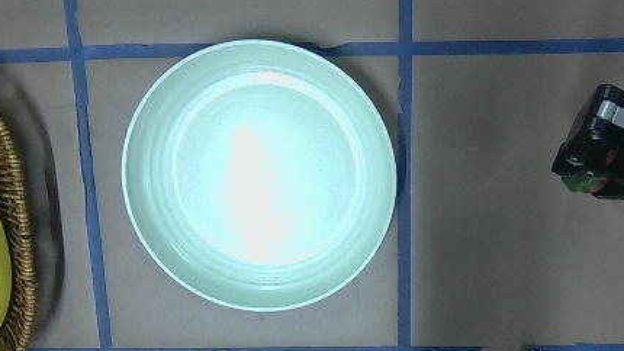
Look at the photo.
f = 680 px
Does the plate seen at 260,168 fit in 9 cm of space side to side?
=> Nope
